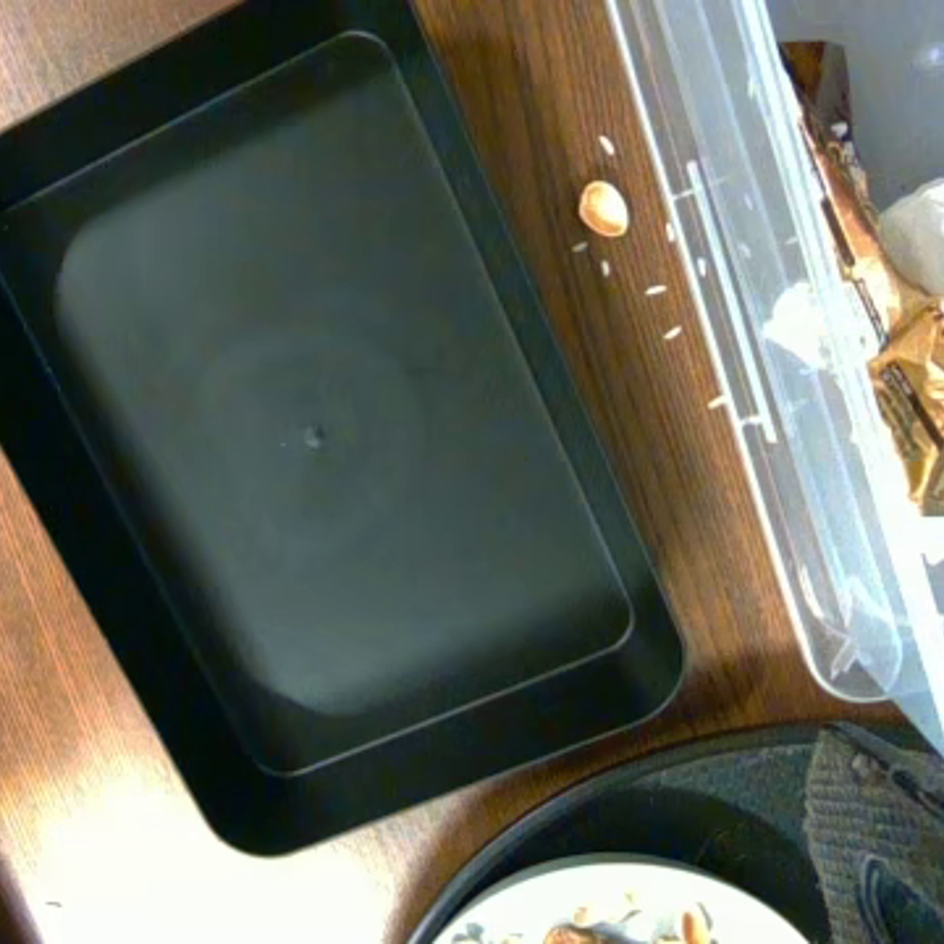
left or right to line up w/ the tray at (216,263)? Left
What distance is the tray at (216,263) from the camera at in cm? 31.4cm
